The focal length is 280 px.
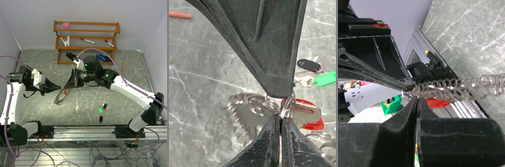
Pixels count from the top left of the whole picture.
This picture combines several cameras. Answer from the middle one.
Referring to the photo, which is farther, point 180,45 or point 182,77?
point 180,45

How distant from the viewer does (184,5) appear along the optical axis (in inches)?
30.24

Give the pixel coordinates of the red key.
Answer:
(314, 125)

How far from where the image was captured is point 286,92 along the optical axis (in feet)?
0.50

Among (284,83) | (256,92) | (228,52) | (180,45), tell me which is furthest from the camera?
(180,45)

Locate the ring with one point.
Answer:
(245,111)

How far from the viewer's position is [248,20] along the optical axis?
0.15 m

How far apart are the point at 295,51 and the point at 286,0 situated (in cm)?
2.9

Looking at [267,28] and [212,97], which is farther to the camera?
[212,97]

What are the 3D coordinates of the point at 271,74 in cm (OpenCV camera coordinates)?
(1.1, -0.5, 15.2)

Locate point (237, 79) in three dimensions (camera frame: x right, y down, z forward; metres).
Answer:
(-0.029, -0.008, 0.567)

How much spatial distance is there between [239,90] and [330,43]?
21.0 centimetres

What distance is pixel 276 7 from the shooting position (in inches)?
6.08

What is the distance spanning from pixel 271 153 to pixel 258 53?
0.230 ft

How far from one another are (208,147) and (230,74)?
15.9 centimetres

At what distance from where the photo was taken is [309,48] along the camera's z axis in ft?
1.88

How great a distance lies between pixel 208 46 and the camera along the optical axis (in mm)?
648

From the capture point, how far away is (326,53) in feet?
1.82

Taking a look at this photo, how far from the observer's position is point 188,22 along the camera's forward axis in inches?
28.22
